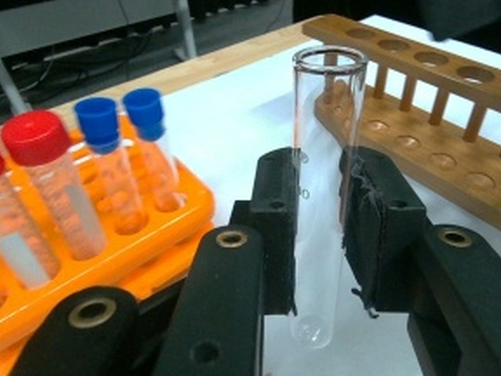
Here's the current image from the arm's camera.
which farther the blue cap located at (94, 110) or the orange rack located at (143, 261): orange rack
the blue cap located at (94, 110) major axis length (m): 0.022
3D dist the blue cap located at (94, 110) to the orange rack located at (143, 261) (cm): 8.1
